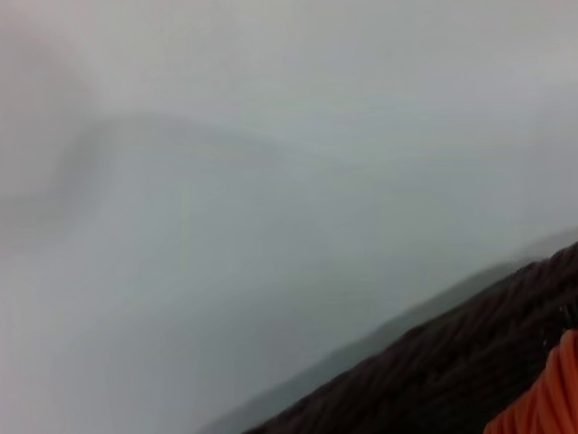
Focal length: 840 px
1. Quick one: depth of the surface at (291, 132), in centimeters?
~35.1 cm.
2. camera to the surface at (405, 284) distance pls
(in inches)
~15.1 in.
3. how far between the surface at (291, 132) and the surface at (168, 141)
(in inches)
~2.2 in.
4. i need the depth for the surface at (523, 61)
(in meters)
~0.432 m.
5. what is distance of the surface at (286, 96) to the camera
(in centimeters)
~35.0 cm.
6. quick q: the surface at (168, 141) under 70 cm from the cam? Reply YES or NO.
YES.
